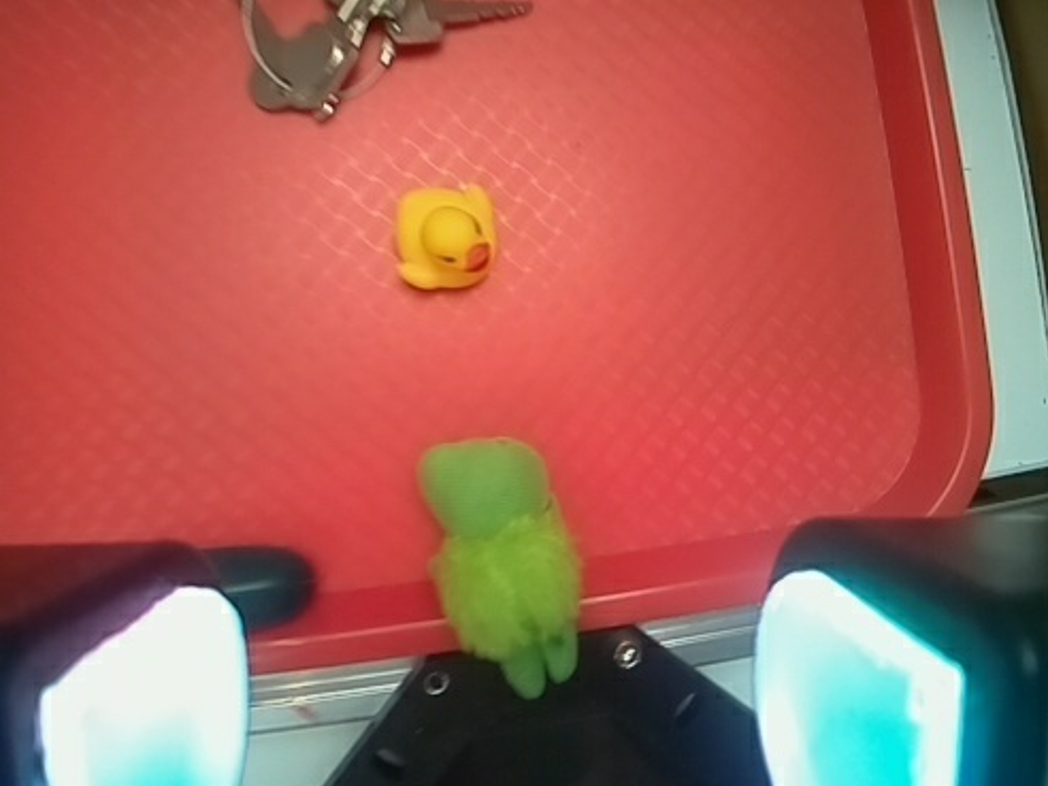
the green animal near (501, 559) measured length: 7.5 centimeters
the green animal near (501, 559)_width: 4.0 centimeters
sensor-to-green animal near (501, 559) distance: 19.2 centimeters
